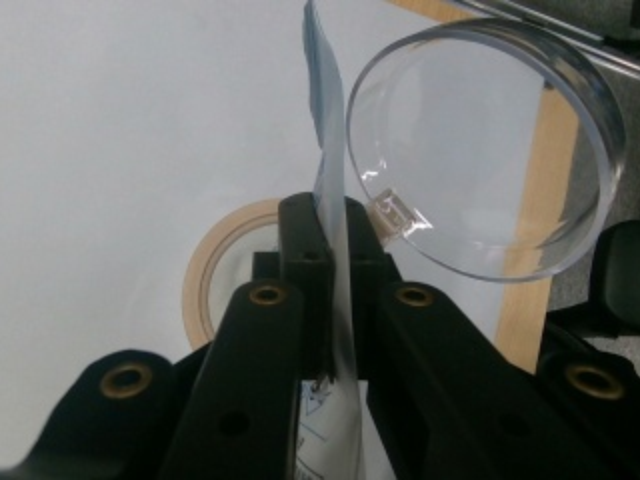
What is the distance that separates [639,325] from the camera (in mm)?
355

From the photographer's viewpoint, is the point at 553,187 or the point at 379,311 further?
the point at 553,187

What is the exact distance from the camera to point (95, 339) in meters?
0.231

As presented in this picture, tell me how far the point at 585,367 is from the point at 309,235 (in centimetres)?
5.5

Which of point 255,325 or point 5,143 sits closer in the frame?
point 255,325

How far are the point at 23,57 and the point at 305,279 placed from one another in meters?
0.272

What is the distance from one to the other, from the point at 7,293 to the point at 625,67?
4.862 feet

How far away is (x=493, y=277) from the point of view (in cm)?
14.2

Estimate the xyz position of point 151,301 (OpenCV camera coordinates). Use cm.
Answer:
(-9.7, 3.5, 24.1)

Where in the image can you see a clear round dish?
[485,151]

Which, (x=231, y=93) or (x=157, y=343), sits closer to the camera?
(x=157, y=343)

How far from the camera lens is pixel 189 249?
9.89 inches

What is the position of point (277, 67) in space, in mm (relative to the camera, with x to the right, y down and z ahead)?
(-29, -115, 286)

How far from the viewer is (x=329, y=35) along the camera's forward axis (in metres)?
0.300

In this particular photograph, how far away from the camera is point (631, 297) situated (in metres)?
0.356

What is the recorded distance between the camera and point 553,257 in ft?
0.421

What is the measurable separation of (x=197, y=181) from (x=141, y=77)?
77 mm

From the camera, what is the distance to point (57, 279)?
0.762 ft
